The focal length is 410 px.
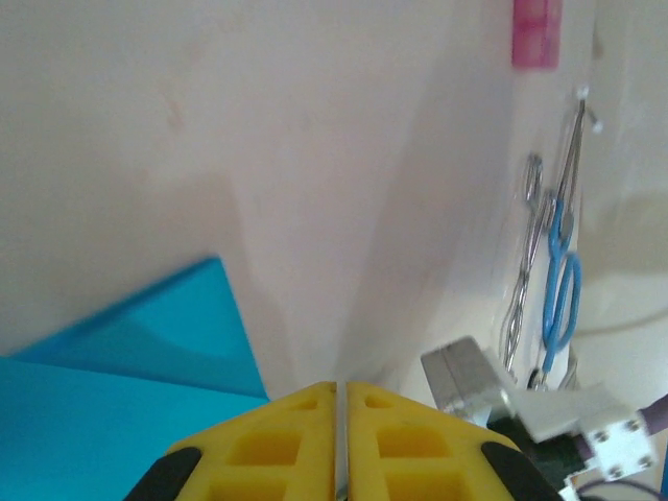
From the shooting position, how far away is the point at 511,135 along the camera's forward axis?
320 mm

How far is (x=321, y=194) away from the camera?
0.165m

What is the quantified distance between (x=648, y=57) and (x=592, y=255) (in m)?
0.272

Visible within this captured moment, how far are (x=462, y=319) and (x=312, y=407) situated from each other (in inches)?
9.05

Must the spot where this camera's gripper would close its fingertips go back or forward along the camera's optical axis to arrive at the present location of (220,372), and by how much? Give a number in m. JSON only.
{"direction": "forward", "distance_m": 0.043}

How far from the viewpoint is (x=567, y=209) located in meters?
0.457

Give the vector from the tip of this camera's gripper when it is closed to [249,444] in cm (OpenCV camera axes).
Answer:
(-1.6, -0.2, -2.4)

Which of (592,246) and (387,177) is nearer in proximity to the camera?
(387,177)

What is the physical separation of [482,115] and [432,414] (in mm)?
248

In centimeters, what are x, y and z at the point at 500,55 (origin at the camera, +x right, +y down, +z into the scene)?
(11.7, -13.6, 28.6)

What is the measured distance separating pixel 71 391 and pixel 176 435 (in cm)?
3.7

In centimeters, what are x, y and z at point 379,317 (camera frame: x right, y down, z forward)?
(2.3, 3.4, 20.7)

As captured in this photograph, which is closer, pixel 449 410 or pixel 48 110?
pixel 48 110

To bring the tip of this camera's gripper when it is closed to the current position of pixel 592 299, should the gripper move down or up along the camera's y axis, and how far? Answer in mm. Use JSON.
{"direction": "down", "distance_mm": 41}

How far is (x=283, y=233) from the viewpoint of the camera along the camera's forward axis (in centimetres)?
15.2

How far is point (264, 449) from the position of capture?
7.2 cm

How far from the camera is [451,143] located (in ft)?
0.805

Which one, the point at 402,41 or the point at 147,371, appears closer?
the point at 147,371

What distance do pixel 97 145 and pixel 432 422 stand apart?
9.9 centimetres

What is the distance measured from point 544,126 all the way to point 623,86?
274 mm

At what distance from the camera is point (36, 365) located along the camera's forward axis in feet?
0.317

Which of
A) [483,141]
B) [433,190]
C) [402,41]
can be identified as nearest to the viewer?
[402,41]

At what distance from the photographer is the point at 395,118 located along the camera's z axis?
198 mm

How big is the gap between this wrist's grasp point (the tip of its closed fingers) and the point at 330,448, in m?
0.029

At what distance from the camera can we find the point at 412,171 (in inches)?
8.46

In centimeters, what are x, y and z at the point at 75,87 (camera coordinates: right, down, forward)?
(-6.1, -3.9, 9.6)

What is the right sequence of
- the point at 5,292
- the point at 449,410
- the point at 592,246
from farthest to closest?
the point at 592,246 → the point at 449,410 → the point at 5,292
